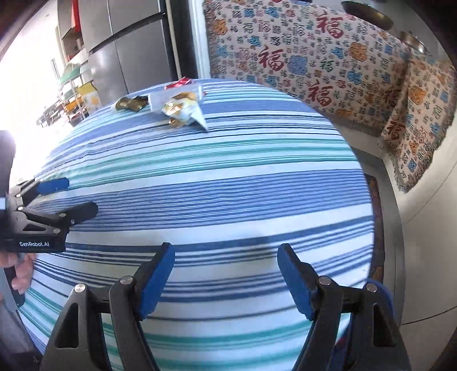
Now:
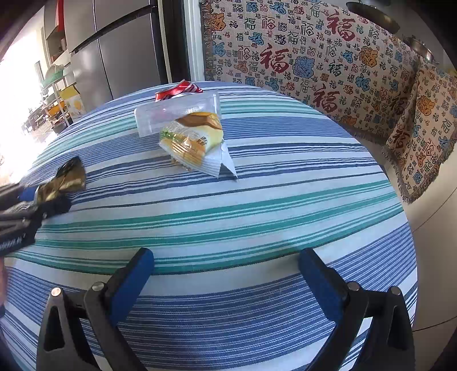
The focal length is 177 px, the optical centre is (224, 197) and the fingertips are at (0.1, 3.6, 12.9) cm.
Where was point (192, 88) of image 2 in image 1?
[190, 82]
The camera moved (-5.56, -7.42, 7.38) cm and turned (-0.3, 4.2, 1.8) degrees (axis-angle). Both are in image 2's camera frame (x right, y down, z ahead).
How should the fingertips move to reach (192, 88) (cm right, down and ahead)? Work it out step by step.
Same point in image 1: (190, 82)
Lens distortion: too large to triangulate
Estimated depth ≈ 22.4 cm
Right of the camera ≈ -4.9 cm
Down from the camera ≈ -16.4 cm
From the fingertips = (right, down, depth) − fingertips = (-4.9, -16.4, 22.4) − (0.1, 3.6, 12.9) = (-5.0, -20.0, 9.5) cm
Between the fingers? no
